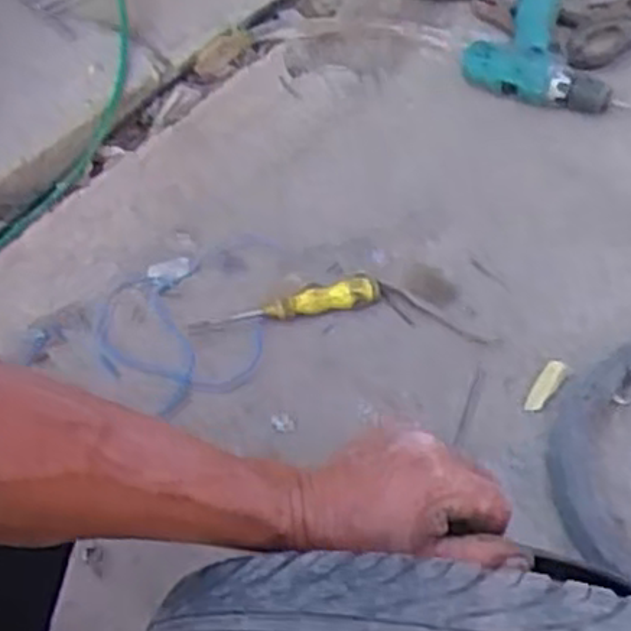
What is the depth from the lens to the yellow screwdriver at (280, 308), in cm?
102.0
